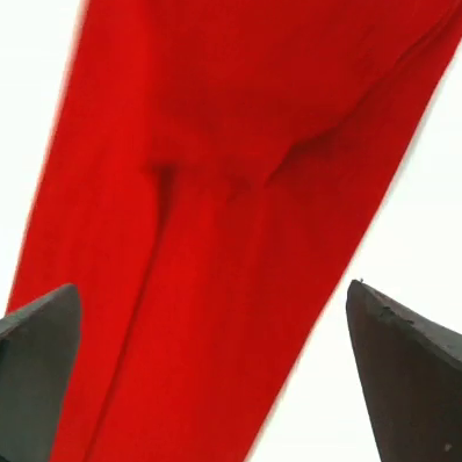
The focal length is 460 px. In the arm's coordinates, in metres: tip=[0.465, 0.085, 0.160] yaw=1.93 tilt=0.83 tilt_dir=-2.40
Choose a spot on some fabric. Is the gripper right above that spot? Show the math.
Fabric: pixel (250, 124)
Where the gripper would land: (302, 241)
Error right in the image: about -0.033 m
Error up in the image: about 0.070 m
Image right, in the arm's axes = (cos(yaw), sin(yaw)) = (cos(1.93), sin(1.93)) = (-0.352, 0.936)
Image up, in the arm's axes = (-sin(yaw), cos(yaw)) = (-0.936, -0.352)
Move = error right * image right + error up * image up = -0.033 * (-0.352, 0.936) + 0.070 * (-0.936, -0.352) = (-0.054, -0.056) m
Goal = tip + move = (0.465, 0.085) + (-0.054, -0.056) = (0.411, 0.029) m
Length of the move = sqrt((-0.054)^2 + (-0.056)^2) = 0.078 m
Lined up (within 0.02 m)? 0.078 >= 0.02, so no
